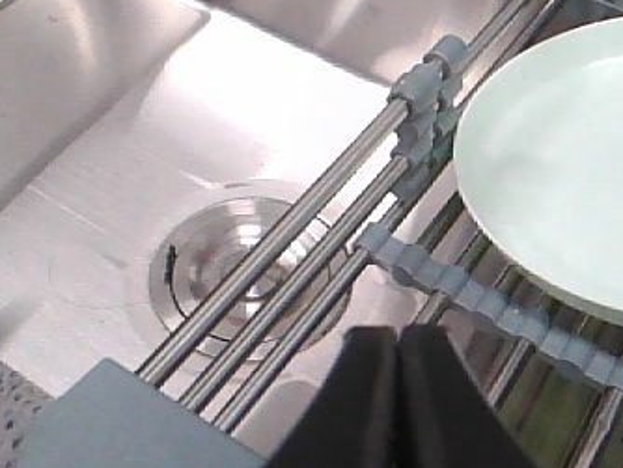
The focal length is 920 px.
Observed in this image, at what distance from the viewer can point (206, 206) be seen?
0.514 metres

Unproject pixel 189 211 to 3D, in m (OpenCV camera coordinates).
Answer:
(-0.066, -0.012, 0.513)

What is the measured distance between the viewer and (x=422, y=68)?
32.3 centimetres

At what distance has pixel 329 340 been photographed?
1.519 ft

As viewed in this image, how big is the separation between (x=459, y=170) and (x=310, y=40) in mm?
292

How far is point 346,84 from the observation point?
0.568 m

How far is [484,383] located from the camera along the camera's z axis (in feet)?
1.025

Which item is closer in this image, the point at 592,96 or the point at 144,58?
the point at 592,96

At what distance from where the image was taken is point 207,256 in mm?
490

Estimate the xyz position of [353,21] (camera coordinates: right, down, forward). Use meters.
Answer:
(0.026, -0.130, 0.554)

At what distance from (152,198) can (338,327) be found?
135 millimetres

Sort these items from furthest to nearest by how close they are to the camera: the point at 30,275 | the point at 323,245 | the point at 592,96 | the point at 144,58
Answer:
1. the point at 144,58
2. the point at 30,275
3. the point at 592,96
4. the point at 323,245

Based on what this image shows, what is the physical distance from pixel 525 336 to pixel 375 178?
0.245 ft

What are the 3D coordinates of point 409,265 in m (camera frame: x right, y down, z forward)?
(0.034, 0.011, 0.317)

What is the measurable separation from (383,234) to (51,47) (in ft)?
1.177

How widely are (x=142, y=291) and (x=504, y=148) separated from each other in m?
0.220

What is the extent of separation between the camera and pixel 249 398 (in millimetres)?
248

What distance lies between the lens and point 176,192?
1.714ft

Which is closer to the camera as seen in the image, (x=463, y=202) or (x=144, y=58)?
(x=463, y=202)

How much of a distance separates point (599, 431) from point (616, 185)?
3.93 inches

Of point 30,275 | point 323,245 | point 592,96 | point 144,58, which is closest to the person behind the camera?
point 323,245

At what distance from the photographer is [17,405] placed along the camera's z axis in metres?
0.225

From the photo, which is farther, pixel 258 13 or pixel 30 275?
pixel 258 13
